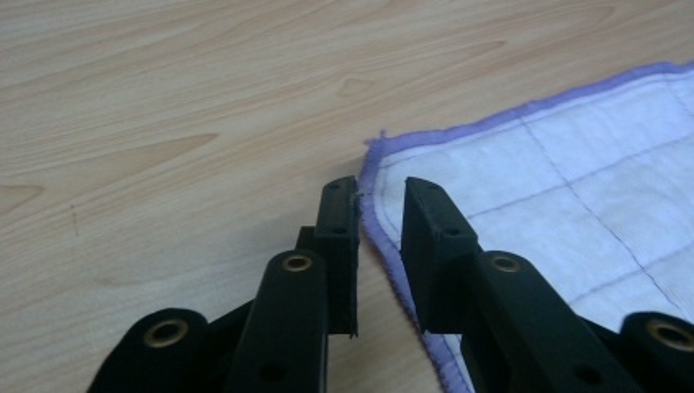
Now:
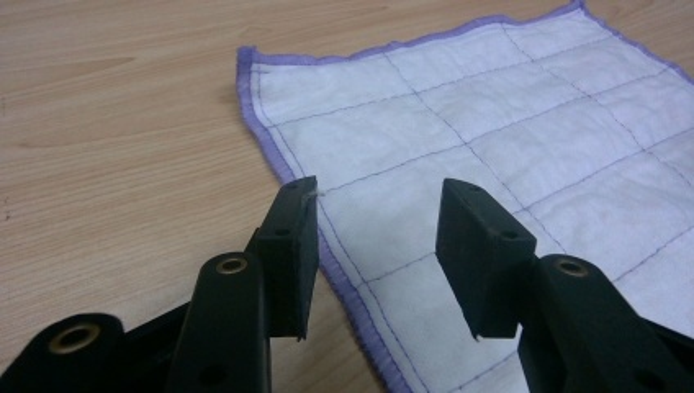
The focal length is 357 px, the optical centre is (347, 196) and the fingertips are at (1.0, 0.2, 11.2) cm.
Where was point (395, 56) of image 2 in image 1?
[535, 124]
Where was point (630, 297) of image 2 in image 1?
out of view
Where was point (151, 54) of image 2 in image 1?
[237, 127]
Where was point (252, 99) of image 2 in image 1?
[375, 198]
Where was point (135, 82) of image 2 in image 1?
[224, 173]
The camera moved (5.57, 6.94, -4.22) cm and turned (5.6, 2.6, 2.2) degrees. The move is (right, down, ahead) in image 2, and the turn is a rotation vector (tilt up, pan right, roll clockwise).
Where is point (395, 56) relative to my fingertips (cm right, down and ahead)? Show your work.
Match in image 1: (535, 124)
Lens distortion: small
Without the rotation = (535, 124) rotated by (-5.6, -2.6, -2.2) degrees = (510, 154)
Shift in x = 510 − 395 = 115 px
Pixels from centre = 510 − 347 = 163 px
Depth = (focal length × move right − pixels from centre × move ahead) / shift = (357 × 5.57 − 163 × (-4.22)) / 115 = (1988.49 − (-687.86)) / 115 = 2676.35 / 115 = 23.3 cm
Right of the camera = (x − centre x) × depth / focal length = (395 − 347) × 23.3 / 357 = 3.1 cm
Down from the camera = (y − centre y) × depth / focal length = (56 − 196) × 23.3 / 357 = -9.1 cm
From the fingertips = (right, down, depth) − fingertips = (3.1, -9.1, 23.3) − (1.0, 0.2, 11.2) = (2.1, -9.3, 12.1) cm
Is that point where the fingertips would close? no
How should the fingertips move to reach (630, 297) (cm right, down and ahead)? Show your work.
Match in image 1: out of view, so can't triangulate
Depth ≈ 14.4 cm
Right of the camera ≈ 11.6 cm
Down from the camera ≈ 4.1 cm
From the fingertips = (right, down, depth) − fingertips = (11.6, 4.1, 14.4) − (1.0, 0.2, 11.2) = (10.6, 3.9, 3.2) cm
Is that point where the fingertips would close? no
